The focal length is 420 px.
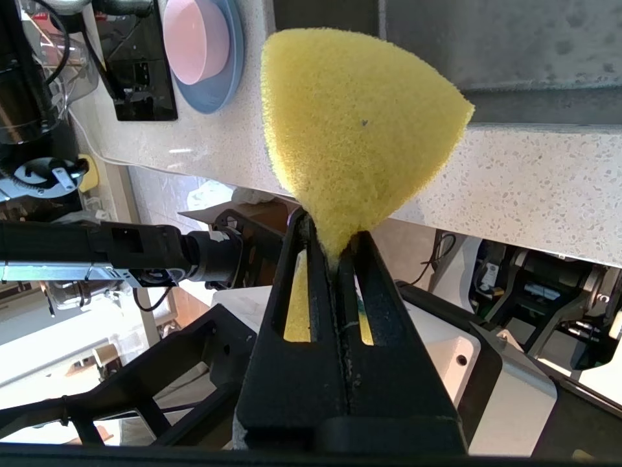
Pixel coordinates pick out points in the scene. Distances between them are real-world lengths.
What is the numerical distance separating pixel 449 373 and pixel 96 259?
44.8cm

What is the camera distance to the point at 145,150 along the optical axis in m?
0.924

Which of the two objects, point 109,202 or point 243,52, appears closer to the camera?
point 243,52

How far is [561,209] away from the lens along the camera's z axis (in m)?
0.340

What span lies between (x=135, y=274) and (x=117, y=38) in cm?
65.7

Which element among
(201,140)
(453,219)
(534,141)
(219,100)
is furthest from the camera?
(201,140)

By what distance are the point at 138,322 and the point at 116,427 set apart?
1222 millimetres

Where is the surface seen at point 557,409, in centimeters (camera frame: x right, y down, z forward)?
(22.6, 16.2, 39.3)

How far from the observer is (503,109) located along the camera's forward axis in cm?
42.2

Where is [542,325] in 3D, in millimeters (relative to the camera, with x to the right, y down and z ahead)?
(504, 202, 934)

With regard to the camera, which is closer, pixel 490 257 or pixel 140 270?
pixel 140 270

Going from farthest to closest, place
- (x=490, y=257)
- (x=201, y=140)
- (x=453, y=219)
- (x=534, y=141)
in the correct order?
(x=490, y=257), (x=201, y=140), (x=453, y=219), (x=534, y=141)

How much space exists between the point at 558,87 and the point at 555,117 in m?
0.175

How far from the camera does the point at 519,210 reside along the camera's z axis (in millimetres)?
364

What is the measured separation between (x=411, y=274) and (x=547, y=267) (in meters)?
0.391

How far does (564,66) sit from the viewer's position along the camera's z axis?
48.4cm

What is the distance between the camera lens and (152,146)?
895mm

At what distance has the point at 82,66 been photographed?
3.275ft

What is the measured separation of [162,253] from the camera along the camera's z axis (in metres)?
0.596

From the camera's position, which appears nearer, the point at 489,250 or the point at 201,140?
the point at 201,140

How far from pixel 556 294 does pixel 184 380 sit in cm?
92.7

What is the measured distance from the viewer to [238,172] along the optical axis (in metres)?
0.668

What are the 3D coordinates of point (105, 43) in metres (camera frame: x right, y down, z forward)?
(-0.485, -0.449, 0.951)
